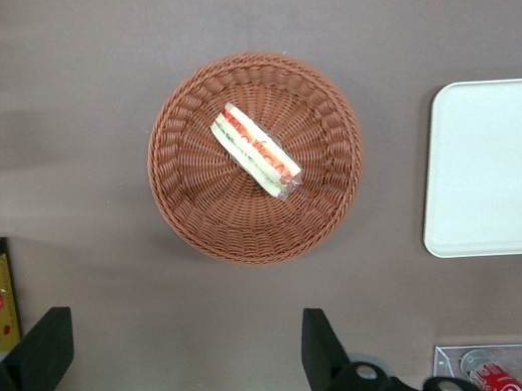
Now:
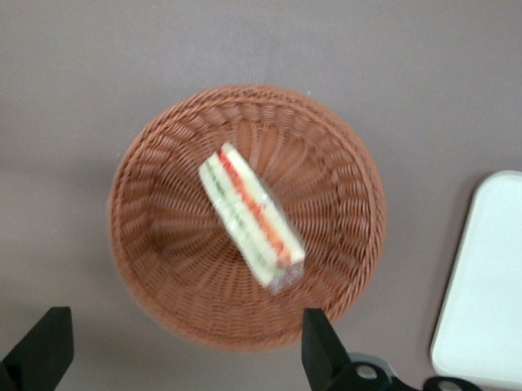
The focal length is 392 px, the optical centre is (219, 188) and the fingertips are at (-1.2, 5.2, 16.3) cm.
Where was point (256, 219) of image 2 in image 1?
[260, 152]
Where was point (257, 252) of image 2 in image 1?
[265, 175]
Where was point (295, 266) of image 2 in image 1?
[295, 178]
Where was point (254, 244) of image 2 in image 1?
[262, 170]
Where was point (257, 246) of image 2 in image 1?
[264, 171]
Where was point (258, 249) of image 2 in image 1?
[265, 173]
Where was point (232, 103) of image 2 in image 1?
[226, 71]
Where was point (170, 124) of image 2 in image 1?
[183, 97]
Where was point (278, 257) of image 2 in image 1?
[281, 175]
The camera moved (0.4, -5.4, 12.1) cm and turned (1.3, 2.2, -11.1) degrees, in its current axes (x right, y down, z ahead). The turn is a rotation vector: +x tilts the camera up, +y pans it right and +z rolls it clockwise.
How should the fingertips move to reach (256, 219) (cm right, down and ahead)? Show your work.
In image 1: (260, 152)
Lens distortion: small
With the camera's turn undone = (260, 152) rotated by (-1.3, -2.2, 11.1) degrees = (250, 168)
Parallax in y = 168 − 219 = -51 px
Pixels from centre = 168 − 188 = -20 px
Depth = (focal length × move down − pixels from centre × move ahead) ÷ parallax = (392 × (-5.4) − (-20) × 12.1) ÷ (-51) = (-2116.8 − (-242)) ÷ (-51) = -1874.8 ÷ (-51) = 36.8 cm
Right of the camera = (x − centre x) × depth ÷ focal length = (256 − 219) × 36.8 ÷ 392 = 3.5 cm
Down from the camera = (y − centre y) × depth ÷ focal length = (219 − 188) × 36.8 ÷ 392 = 2.9 cm
Offset = (right, down, depth) − fingertips = (3.5, 2.9, 36.8) − (-1.2, 5.2, 16.3) = (4.7, -2.3, 20.5) cm
Would the fingertips close on that exact spot? no
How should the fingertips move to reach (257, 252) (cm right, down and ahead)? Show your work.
In image 1: (265, 175)
Lens distortion: small
With the camera's turn undone = (265, 175) rotated by (-1.3, -2.2, 11.1) degrees = (251, 191)
Parallax in y = 191 − 252 = -61 px
Pixels from centre = 191 − 188 = 3 px
Depth = (focal length × move down − pixels from centre × move ahead) ÷ parallax = (392 × (-5.4) − 3 × 12.1) ÷ (-61) = (-2116.8 − 36.3) ÷ (-61) = -2153.1 ÷ (-61) = 35.3 cm
Right of the camera = (x − centre x) × depth ÷ focal length = (257 − 219) × 35.3 ÷ 392 = 3.4 cm
Down from the camera = (y − centre y) × depth ÷ focal length = (252 − 188) × 35.3 ÷ 392 = 5.8 cm
Offset = (right, down, depth) − fingertips = (3.4, 5.8, 35.3) − (-1.2, 5.2, 16.3) = (4.6, 0.6, 19.0) cm
Would the fingertips close on that exact spot? no
